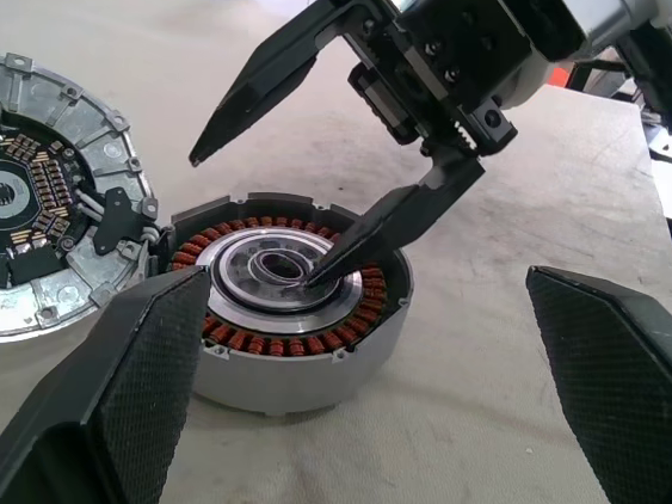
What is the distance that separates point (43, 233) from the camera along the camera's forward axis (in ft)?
0.372

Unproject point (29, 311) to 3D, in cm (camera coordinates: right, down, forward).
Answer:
(-7.2, 1.4, 10.7)

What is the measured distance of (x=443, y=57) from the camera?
12.4cm

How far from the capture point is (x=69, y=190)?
11.9cm

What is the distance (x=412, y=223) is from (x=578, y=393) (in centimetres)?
6.4

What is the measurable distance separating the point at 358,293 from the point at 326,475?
49mm

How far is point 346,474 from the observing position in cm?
11.9

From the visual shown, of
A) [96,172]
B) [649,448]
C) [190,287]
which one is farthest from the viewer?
[96,172]

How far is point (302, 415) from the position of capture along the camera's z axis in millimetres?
127

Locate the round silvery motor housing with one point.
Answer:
(300,379)

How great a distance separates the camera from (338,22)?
4.89 inches

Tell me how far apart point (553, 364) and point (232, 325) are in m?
0.073

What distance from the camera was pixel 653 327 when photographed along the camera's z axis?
2.61 inches

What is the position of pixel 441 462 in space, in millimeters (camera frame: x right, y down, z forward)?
(27, 55, 124)

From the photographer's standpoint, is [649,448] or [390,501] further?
[390,501]

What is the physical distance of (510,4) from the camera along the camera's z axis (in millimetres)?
114

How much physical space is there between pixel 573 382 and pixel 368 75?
0.103 meters

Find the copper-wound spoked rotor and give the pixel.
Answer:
(288,300)

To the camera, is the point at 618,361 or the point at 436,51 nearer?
the point at 618,361
